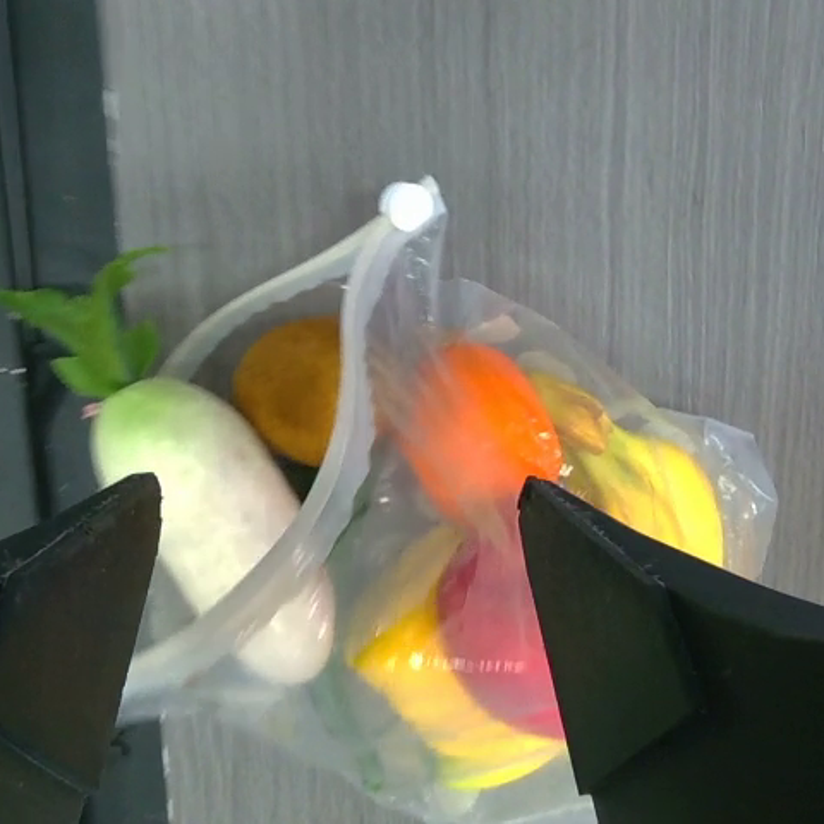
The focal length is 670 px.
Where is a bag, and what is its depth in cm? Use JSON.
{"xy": [467, 395], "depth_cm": 25.3}
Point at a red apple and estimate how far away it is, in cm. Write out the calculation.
Position in the image: (493, 642)
Edge pixels: (470, 539), (512, 727)
Apparent size = √((512 - 470)² + (727 - 539)²) = 193 px
True size ≈ 6.9 cm
Depth = focal length × true size / apparent size = 670 × 6.9 / 193 = 24.0 cm
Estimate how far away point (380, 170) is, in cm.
29.3
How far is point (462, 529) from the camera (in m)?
0.247
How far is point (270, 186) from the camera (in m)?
0.284
